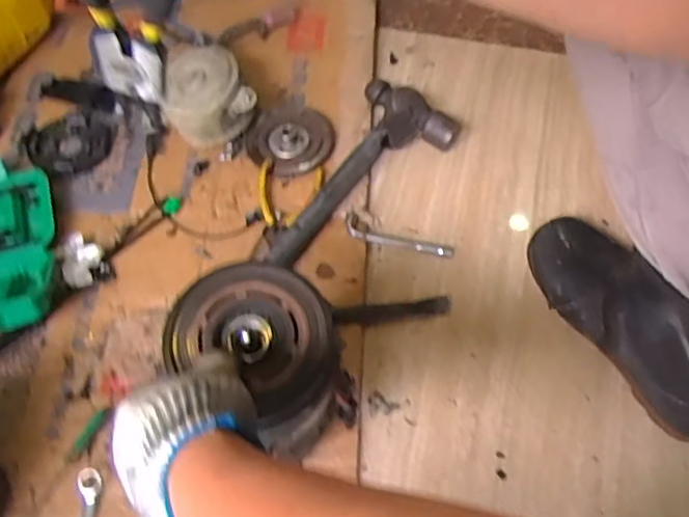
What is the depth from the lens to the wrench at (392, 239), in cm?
69.6
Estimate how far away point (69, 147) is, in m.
0.730
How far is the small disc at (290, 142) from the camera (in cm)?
75.2
